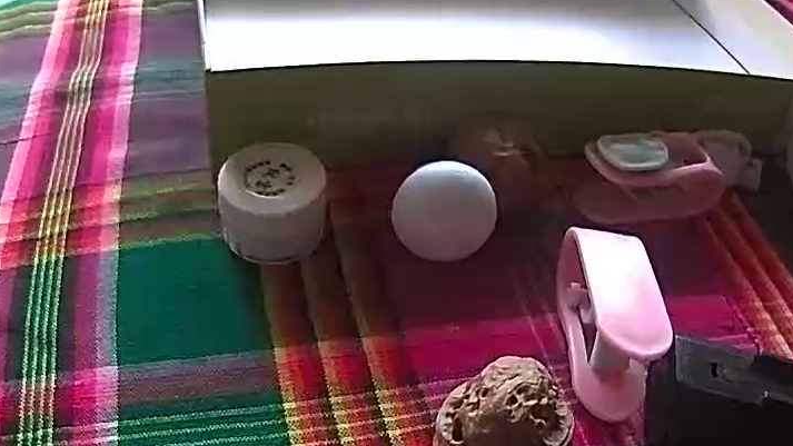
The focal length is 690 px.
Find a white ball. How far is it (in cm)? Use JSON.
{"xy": [444, 211], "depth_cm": 16.3}
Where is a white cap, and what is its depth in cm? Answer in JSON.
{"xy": [271, 202], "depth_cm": 15.6}
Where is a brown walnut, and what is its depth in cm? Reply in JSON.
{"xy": [505, 417], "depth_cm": 11.7}
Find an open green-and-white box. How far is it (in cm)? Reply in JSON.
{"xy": [503, 100], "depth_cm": 18.7}
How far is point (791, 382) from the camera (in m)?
0.142
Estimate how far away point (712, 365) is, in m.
0.143
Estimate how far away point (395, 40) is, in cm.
24.3
